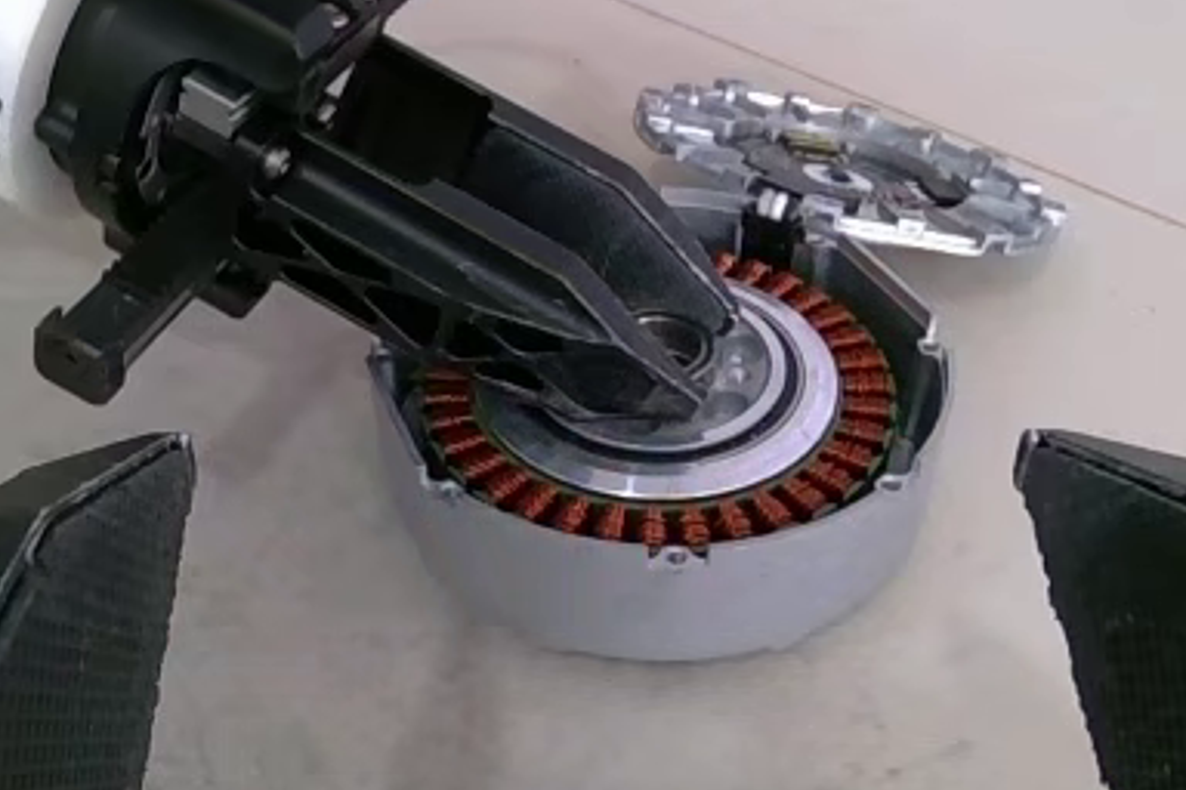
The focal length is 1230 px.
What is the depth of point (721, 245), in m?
0.237
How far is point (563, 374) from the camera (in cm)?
18.2
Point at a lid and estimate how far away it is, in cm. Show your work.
Pixel: (878, 180)
Edges: (642, 135), (1064, 215)
Apparent size = sqrt((1064 - 642)^2 + (215 - 135)^2) = 430 px
True size ≈ 9.2 cm
Depth = focal length * true size / apparent size = 1230 * 9.2 / 430 = 26.3 cm
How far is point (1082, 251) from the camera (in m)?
0.252
